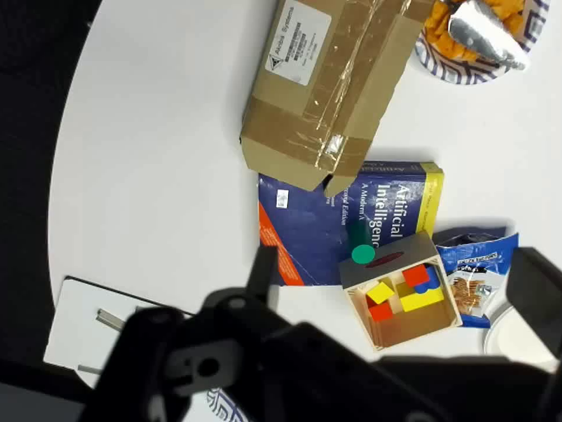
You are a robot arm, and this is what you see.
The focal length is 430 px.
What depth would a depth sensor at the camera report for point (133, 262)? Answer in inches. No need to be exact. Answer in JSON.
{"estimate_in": 26}
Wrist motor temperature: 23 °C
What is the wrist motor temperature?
The wrist motor temperature is 23 °C.
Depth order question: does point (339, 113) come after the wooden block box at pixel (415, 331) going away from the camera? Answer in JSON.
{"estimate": false}
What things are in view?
Cardboard box, book, wooden box of blocks, snack bag, patterned bowl, white table
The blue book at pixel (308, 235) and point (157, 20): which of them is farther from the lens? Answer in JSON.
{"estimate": "blue book at pixel (308, 235)"}
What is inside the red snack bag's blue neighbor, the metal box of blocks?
The box holding the colored blocks is wooden, not metal, and the snack bag is mostly blue, not red.
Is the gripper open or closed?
Open
